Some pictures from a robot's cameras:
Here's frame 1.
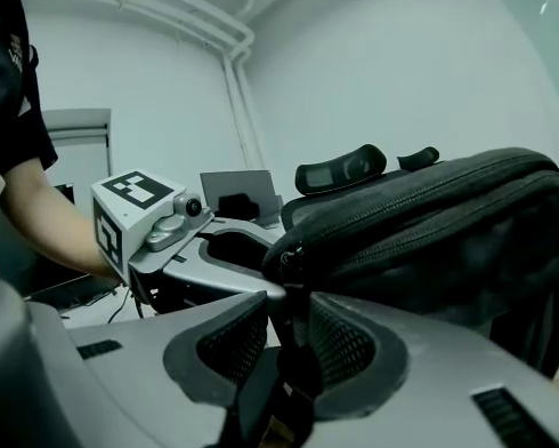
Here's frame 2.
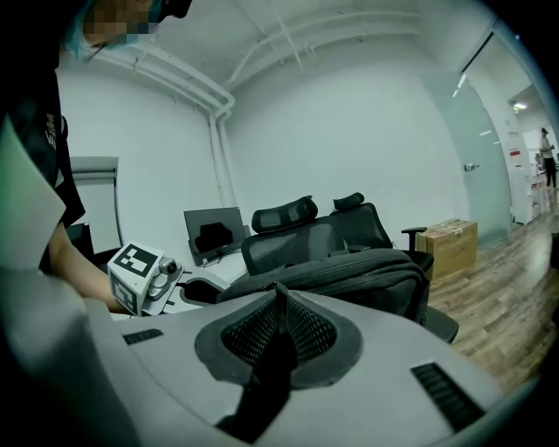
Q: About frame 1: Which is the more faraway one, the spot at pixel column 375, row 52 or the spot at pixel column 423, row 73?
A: The spot at pixel column 375, row 52, it's more distant.
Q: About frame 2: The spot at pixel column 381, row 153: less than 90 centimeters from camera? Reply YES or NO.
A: NO.
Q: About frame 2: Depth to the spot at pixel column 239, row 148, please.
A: Around 174.7 centimeters.
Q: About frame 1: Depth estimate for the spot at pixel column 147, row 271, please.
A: It's roughly 11.0 centimeters from the lens.
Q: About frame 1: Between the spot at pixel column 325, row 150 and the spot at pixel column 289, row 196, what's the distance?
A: Approximately 57.5 centimeters.
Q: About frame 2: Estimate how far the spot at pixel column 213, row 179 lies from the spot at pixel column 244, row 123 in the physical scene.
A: Just about 103.4 centimeters.
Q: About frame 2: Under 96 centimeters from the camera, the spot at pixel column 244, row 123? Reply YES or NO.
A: NO.
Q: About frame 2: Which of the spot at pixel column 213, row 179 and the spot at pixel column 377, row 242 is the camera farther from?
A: It's the spot at pixel column 213, row 179.
